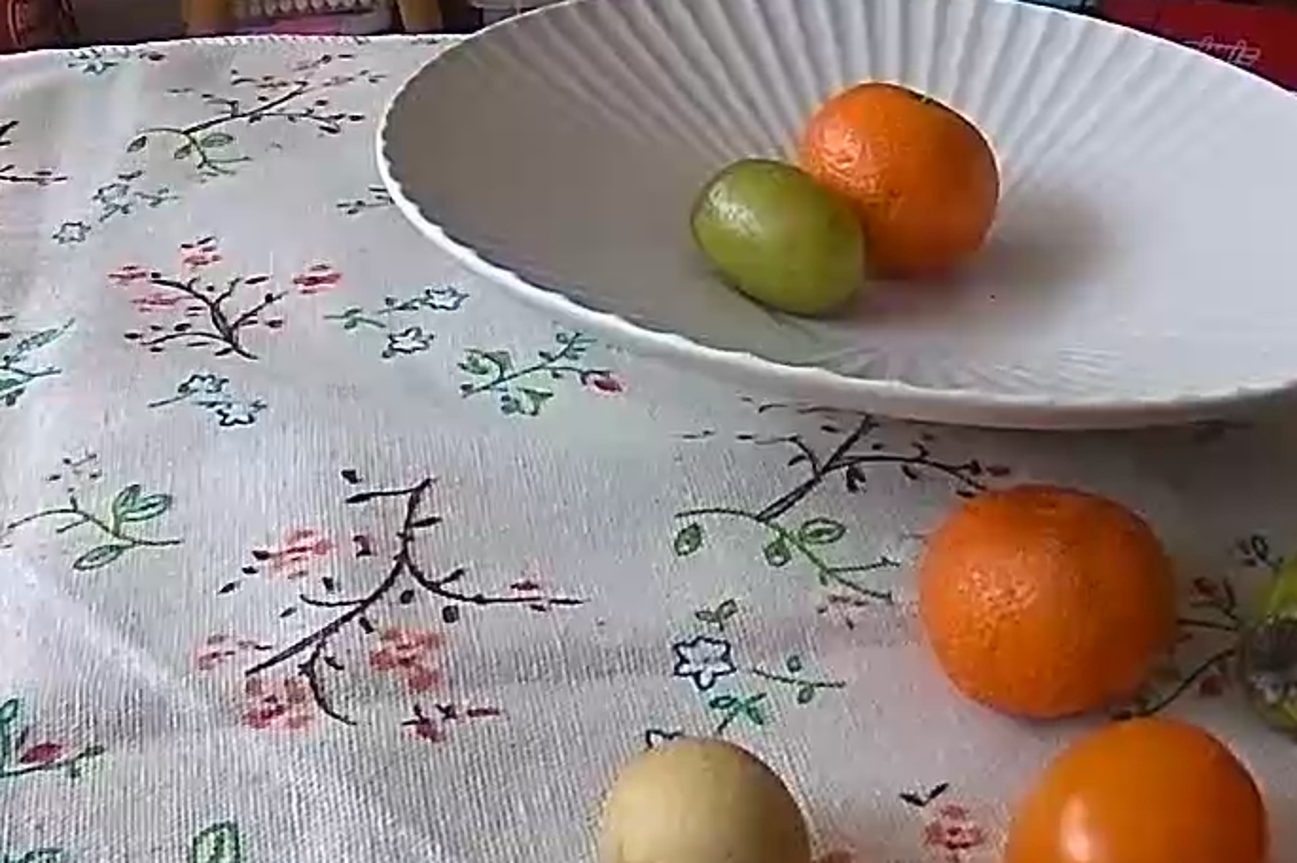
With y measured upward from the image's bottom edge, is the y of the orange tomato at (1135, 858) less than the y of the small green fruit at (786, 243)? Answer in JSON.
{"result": "yes"}
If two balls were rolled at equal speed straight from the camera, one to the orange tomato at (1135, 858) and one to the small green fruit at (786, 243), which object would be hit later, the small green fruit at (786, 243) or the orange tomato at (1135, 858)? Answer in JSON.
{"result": "the small green fruit"}
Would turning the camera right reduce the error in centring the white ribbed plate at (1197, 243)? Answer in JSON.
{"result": "yes"}
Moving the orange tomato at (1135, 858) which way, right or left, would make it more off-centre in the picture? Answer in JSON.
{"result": "right"}
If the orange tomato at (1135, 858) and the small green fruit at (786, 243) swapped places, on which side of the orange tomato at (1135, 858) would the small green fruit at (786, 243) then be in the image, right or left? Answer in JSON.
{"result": "right"}
